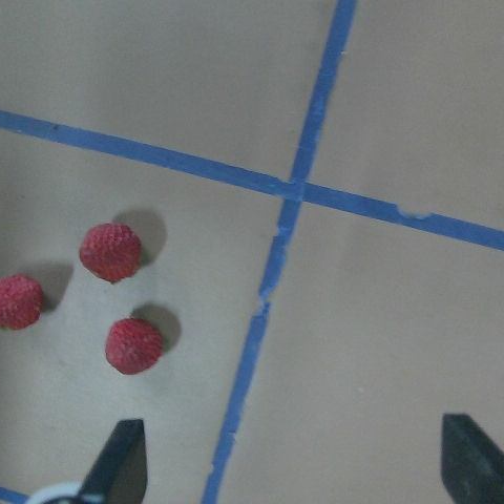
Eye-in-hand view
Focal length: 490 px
Operator: What about the strawberry at column 13, row 301, within 10 inches of the jaw tips? (Y/N)
Robot: Y.
